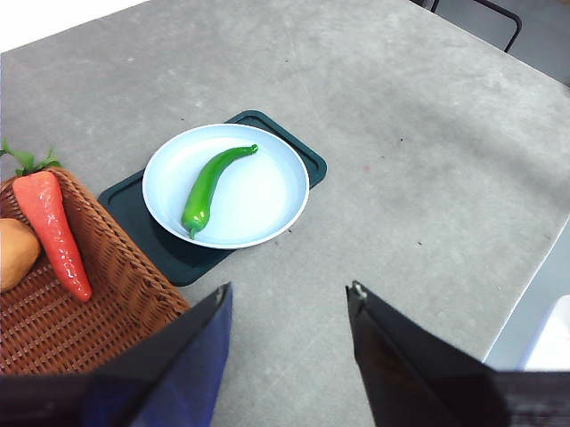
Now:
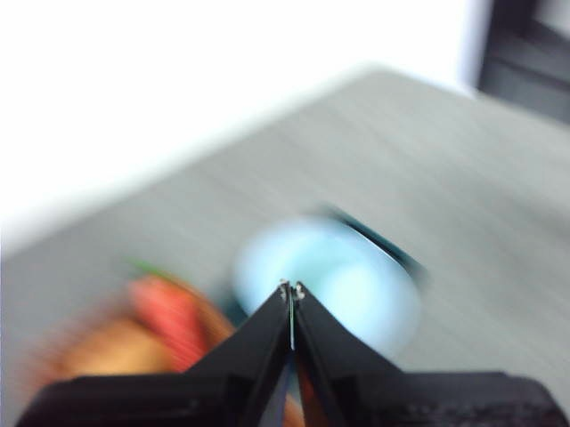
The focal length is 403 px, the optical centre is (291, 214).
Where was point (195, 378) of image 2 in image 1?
on the gripper
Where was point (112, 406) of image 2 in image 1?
on the gripper
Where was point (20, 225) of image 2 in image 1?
out of view
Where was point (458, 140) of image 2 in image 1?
[387, 45]
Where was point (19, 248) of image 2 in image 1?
out of view
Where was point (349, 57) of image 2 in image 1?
out of view
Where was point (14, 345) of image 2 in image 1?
out of view
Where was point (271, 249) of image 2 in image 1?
[181, 147]
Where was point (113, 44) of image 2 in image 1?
out of view
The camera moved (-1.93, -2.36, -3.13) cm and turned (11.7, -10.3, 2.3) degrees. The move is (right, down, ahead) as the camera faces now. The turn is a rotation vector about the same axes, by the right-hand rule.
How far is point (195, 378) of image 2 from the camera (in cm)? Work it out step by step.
Same point in image 1: it moves with the camera, so can't triangulate
Estimated depth ≈ 5.7 cm
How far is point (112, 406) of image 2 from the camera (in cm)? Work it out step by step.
Same point in image 1: it moves with the camera, so can't triangulate
Estimated depth ≈ 5.2 cm
